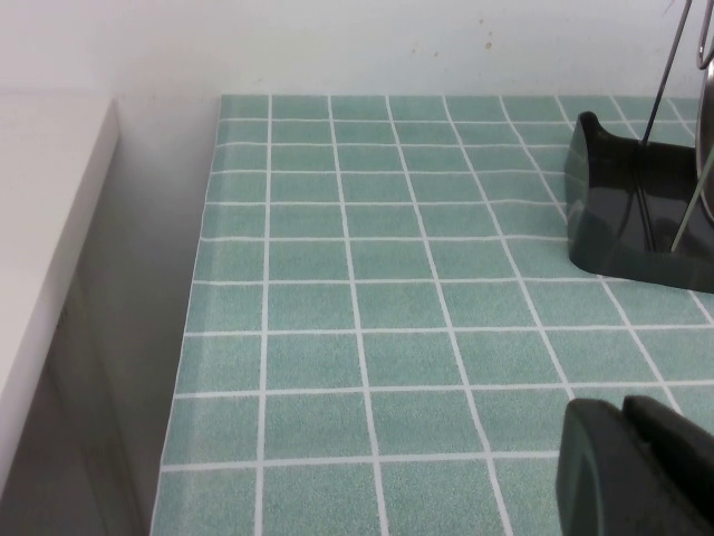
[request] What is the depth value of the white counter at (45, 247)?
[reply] roughly 43 centimetres
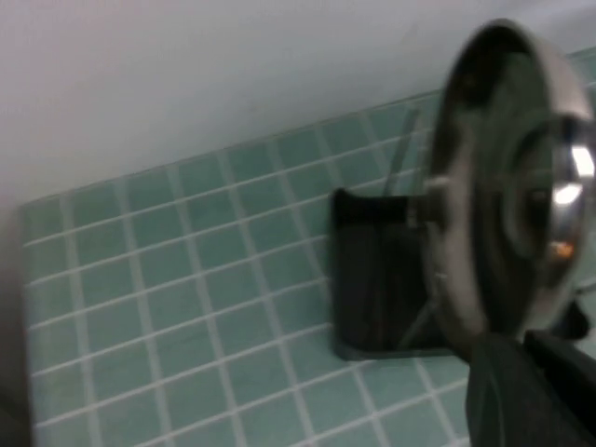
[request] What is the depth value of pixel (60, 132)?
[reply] roughly 51 centimetres
